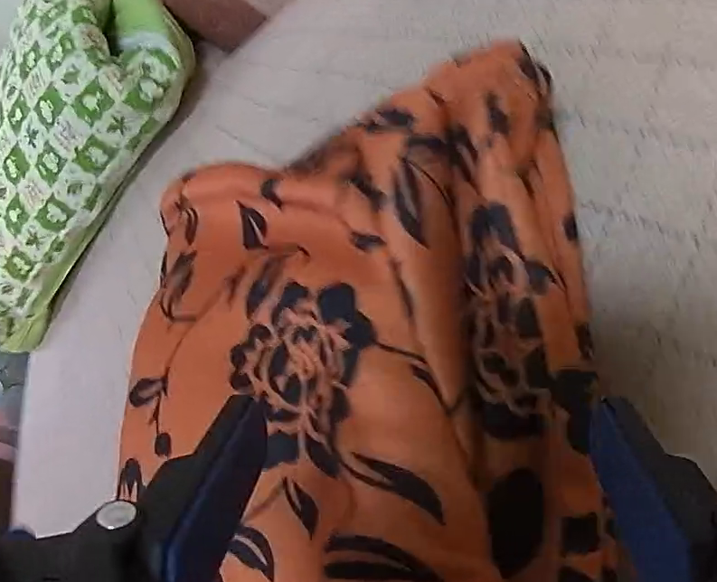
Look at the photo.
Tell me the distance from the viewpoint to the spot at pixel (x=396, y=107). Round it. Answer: Roughly 8 in from the viewpoint.
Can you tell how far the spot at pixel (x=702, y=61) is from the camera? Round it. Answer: Close to 6 in.
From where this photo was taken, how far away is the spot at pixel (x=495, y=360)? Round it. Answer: 6 in from the camera.
